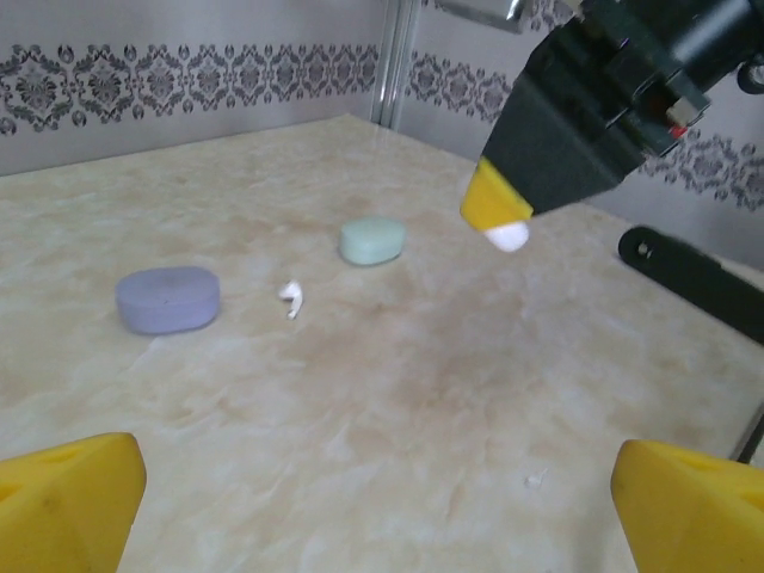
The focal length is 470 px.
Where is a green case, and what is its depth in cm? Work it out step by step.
Pixel: (371, 240)
Edge pixels: (339, 241), (404, 241)
Apparent size = 404 − 339 = 65 px
Real size ≈ 5.6 cm
Distance = focal length × real size / apparent size = 470 × 5.6 / 65 = 40.5 cm
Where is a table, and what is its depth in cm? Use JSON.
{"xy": [394, 394], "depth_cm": 27.7}
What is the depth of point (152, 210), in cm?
40.6
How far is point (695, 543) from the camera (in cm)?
7.2
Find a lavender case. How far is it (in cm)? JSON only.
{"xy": [167, 299], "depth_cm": 27.6}
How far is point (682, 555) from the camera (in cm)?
7.5
